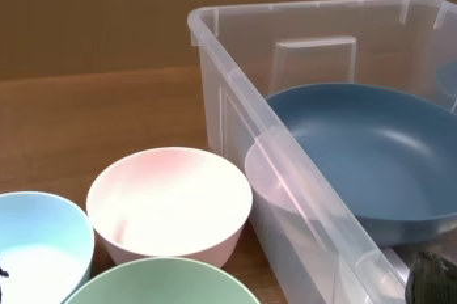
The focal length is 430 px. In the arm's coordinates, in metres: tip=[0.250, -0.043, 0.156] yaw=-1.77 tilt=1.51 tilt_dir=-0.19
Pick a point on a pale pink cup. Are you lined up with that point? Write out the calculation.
Pale pink cup: at (169, 201)
Spot straight below the gripper: below the image
Offset right in the image ~ -0.031 m
Offset up in the image ~ 0.212 m
Image right, in the arm's axes = (cos(yaw), sin(yaw)) = (cos(-1.77), sin(-1.77)) = (-0.198, -0.980)
Image up, in the arm's axes = (-sin(yaw), cos(yaw)) = (0.980, -0.198)
Move = offset right * image right + offset up * image up = -0.031 * (-0.198, -0.980) + 0.212 * (0.980, -0.198) = (0.214, -0.012) m
Goal = tip + move = (0.250, -0.043) + (0.214, -0.012) = (0.464, -0.055) m
Length of the move = sqrt(0.214**2 + (-0.012)**2) = 0.214 m
Lined up (within 0.02 m)? 0.214 >= 0.02, so no
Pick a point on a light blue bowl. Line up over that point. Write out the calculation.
Light blue bowl: at (29, 226)
Spot straight below the gripper: below the image
Offset right in the image ~ -0.131 m
Offset up in the image ~ 0.167 m
Image right, in the arm's axes = (cos(yaw), sin(yaw)) = (cos(-1.77), sin(-1.77)) = (-0.198, -0.980)
Image up, in the arm's axes = (-sin(yaw), cos(yaw)) = (0.980, -0.198)
Move = offset right * image right + offset up * image up = -0.131 * (-0.198, -0.980) + 0.167 * (0.980, -0.198) = (0.190, 0.095) m
Goal = tip + move = (0.250, -0.043) + (0.190, 0.095) = (0.440, 0.052) m
Length of the move = sqrt(0.190**2 + 0.095**2) = 0.212 m
Already lined up (within 0.02 m)? 0.212 >= 0.02, so no
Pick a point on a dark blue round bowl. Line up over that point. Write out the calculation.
Dark blue round bowl: at (407, 161)
Spot straight below the gripper: below the image
Offset right in the image ~ 0.177 m
Offset up in the image ~ 0.243 m
Image right, in the arm's axes = (cos(yaw), sin(yaw)) = (cos(-1.77), sin(-1.77)) = (-0.198, -0.980)
Image up, in the arm's axes = (-sin(yaw), cos(yaw)) = (0.980, -0.198)
Move = offset right * image right + offset up * image up = 0.177 * (-0.198, -0.980) + 0.243 * (0.980, -0.198) = (0.203, -0.222) m
Goal = tip + move = (0.250, -0.043) + (0.203, -0.222) = (0.453, -0.265) m
Length of the move = sqrt(0.203**2 + (-0.222)**2) = 0.301 m
Already lined up (within 0.02 m)? 0.301 >= 0.02, so no
